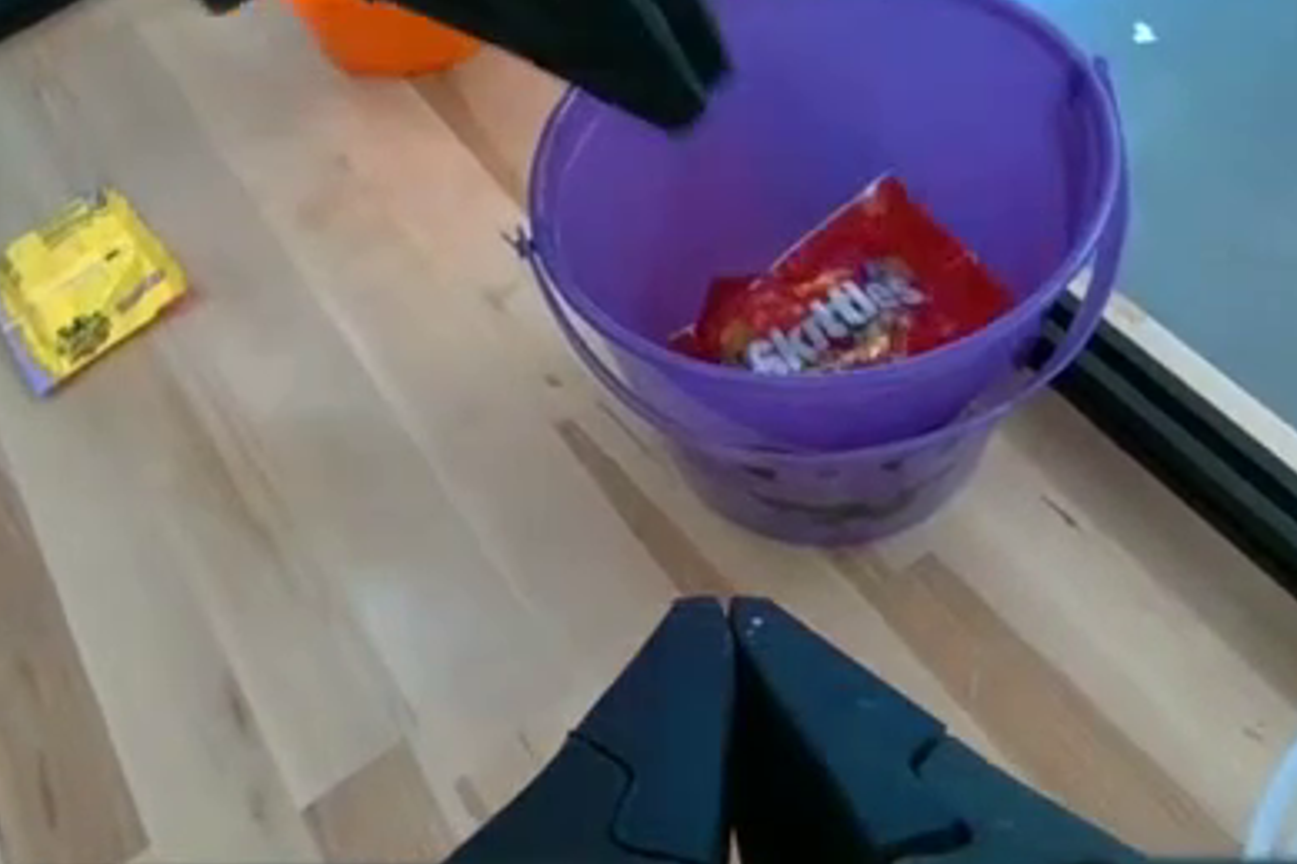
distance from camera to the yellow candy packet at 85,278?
45.2 centimeters
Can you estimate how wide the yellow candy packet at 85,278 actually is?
7.3 centimeters
